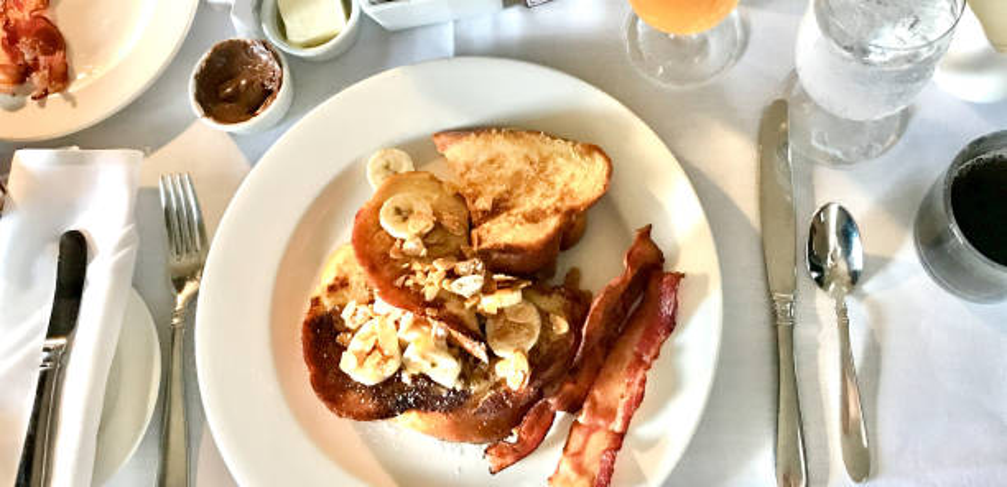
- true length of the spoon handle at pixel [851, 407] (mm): 97
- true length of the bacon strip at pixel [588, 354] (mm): 151
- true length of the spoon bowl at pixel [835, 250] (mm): 48
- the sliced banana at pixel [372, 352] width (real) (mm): 29
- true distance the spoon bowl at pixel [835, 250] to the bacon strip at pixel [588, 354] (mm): 148
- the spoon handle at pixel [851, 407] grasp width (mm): 11
